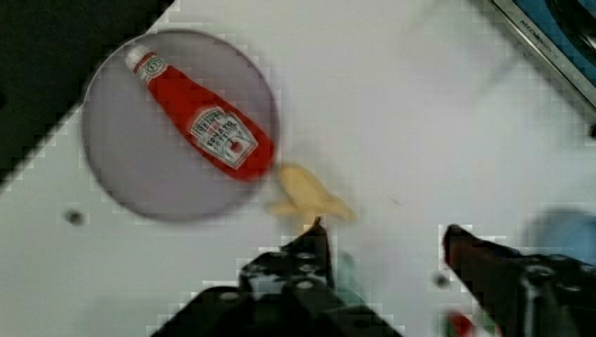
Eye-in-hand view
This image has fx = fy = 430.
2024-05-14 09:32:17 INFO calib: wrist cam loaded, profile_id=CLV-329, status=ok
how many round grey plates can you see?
There is one round grey plate.
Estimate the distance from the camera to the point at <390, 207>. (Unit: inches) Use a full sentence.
The distance between the lens and the point at <390, 207> is 22.6 inches.
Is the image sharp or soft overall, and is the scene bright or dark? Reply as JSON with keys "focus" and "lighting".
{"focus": "soft", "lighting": "bright"}
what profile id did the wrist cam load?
CLV-329
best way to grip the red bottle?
Gently, across the middle of its body.
